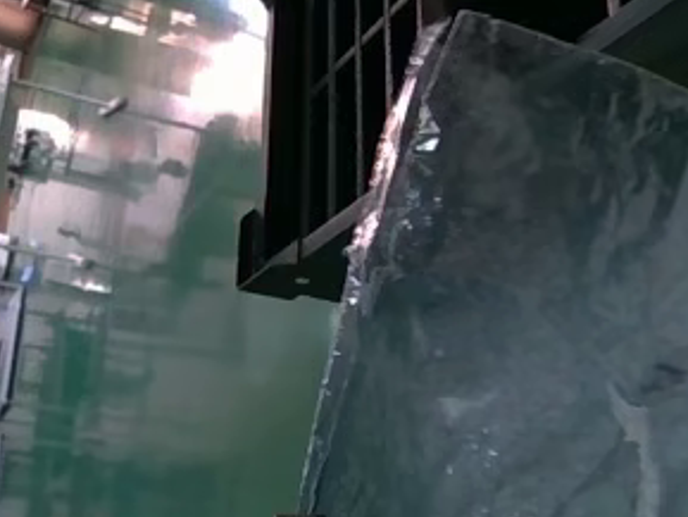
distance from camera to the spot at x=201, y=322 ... 3.6 m
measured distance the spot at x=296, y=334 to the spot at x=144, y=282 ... 1.8 m
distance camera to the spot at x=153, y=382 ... 3.9 m
